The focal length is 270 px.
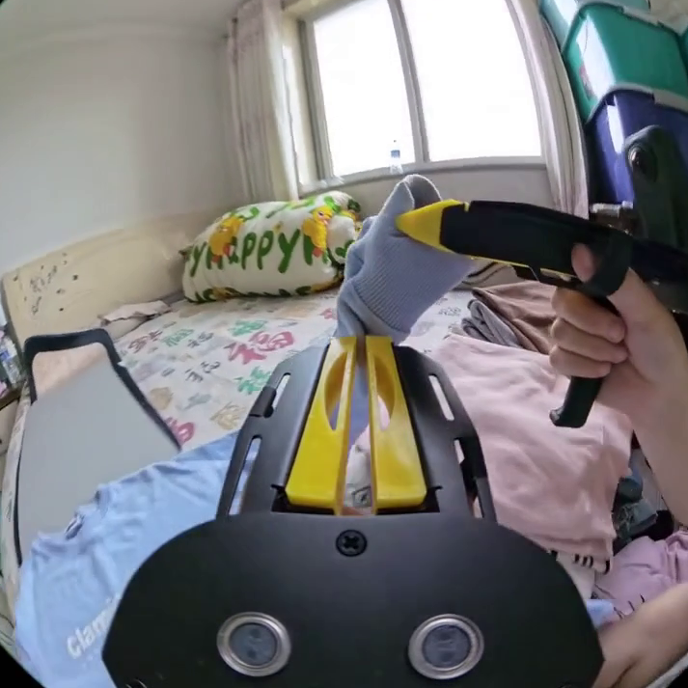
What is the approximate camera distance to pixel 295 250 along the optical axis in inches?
50.74

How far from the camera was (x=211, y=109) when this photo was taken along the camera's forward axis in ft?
6.02

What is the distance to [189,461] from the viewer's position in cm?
45.7

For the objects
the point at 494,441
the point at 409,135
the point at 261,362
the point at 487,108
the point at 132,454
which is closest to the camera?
the point at 494,441

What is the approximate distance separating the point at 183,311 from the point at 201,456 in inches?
55.02

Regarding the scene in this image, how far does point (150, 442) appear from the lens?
524 millimetres

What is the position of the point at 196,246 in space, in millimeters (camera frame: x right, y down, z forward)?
(-984, -629, 1575)

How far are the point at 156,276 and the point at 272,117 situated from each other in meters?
1.52

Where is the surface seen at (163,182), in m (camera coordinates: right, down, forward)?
(-1.554, -1.332, 1.755)

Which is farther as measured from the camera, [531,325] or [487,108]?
[487,108]

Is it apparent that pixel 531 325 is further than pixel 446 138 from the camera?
No

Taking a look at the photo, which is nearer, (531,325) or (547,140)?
(531,325)

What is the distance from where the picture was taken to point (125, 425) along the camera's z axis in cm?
59.1

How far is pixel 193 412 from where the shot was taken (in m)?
0.62

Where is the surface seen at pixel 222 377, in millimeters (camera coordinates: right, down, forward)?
(-363, 102, 764)

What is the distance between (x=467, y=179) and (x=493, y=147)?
1.195 feet

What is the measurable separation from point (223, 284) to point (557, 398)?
168.4cm

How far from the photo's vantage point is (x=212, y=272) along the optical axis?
1.53m

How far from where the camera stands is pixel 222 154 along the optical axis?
6.851ft

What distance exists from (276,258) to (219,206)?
146.3cm

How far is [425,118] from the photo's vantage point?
136.9 centimetres

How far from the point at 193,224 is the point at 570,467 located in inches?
106.41

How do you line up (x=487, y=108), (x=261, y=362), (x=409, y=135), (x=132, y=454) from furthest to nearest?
(x=409, y=135) → (x=487, y=108) → (x=261, y=362) → (x=132, y=454)
